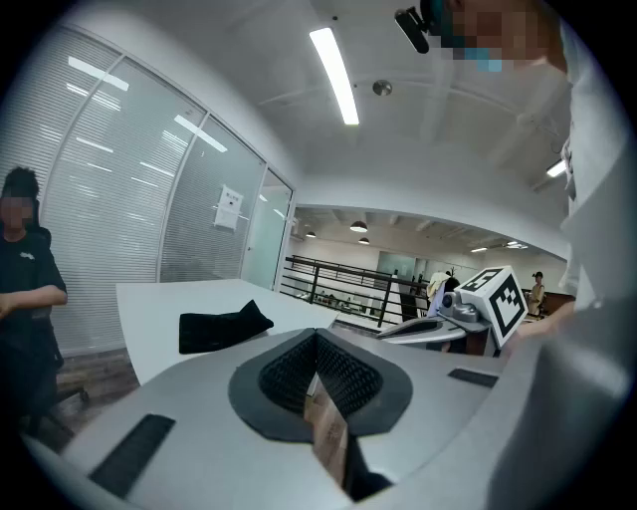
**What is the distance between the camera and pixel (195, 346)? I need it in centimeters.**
35 centimetres

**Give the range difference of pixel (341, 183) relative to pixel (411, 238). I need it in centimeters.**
-202 centimetres

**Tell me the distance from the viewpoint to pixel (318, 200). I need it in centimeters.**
281 centimetres

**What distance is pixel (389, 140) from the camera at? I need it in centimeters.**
229 centimetres

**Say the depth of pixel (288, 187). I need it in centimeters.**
269 centimetres

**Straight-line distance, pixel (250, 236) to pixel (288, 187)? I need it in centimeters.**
130 centimetres

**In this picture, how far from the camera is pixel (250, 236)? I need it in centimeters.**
199 centimetres

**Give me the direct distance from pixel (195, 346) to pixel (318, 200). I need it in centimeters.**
283 centimetres

